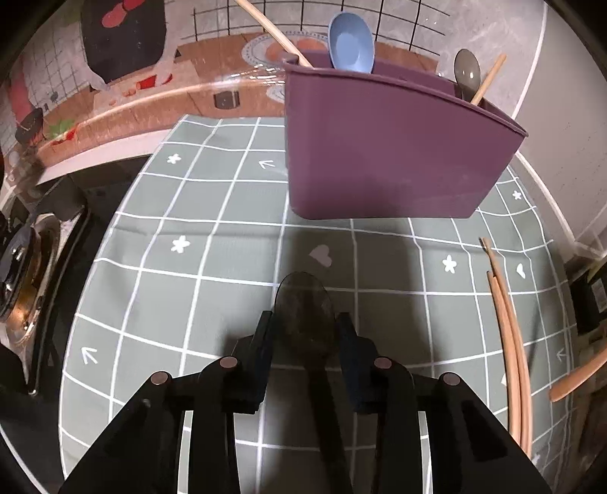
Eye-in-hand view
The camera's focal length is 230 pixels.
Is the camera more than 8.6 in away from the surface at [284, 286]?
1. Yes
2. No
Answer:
2
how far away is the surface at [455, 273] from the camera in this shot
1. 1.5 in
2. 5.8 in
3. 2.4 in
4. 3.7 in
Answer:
2
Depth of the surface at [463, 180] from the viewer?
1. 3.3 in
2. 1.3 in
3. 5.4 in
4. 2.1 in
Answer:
3
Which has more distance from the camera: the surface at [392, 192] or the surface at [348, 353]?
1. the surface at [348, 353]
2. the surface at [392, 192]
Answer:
2
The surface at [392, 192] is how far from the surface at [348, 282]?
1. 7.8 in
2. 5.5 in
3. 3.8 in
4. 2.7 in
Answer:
4
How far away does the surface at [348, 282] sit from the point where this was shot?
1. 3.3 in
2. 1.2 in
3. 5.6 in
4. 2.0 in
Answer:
3
